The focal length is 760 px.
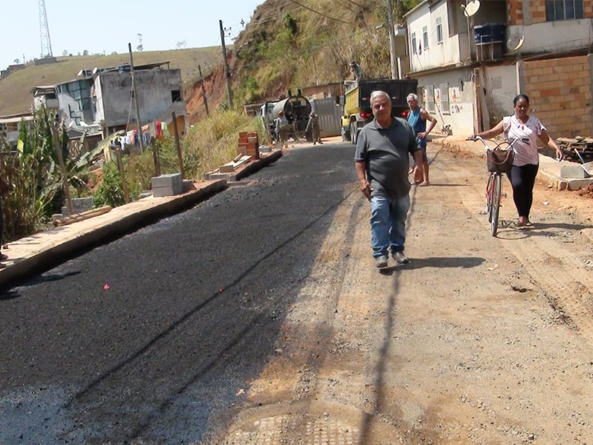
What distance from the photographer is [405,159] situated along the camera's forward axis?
7363mm

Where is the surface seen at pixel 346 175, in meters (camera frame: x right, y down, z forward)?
(1.11, -1.03, 16.93)

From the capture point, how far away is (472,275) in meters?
6.90

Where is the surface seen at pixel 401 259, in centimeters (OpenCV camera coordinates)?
(102, 36, 744)

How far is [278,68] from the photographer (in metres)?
60.9

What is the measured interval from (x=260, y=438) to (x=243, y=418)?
0.91 feet

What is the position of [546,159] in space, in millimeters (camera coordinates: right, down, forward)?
(5020, -1274, 15571)

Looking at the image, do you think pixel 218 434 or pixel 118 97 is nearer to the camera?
pixel 218 434

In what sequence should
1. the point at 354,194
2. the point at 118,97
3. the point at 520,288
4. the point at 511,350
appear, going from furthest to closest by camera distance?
the point at 118,97 > the point at 354,194 > the point at 520,288 > the point at 511,350

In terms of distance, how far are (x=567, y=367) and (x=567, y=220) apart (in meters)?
5.08

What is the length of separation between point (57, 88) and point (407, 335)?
7052 centimetres

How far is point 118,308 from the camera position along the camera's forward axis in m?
6.43

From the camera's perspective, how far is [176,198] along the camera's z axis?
13717mm

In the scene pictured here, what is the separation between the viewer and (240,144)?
24.7m

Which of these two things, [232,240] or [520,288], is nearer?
[520,288]

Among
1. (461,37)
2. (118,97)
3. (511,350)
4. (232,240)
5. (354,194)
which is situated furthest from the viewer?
(118,97)

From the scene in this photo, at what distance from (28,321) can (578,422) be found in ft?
14.2

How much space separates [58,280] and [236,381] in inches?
149

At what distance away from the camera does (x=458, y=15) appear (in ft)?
103

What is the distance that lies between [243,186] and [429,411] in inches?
520

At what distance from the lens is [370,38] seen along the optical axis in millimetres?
47335

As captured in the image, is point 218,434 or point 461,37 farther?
point 461,37

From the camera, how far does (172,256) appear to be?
871 cm
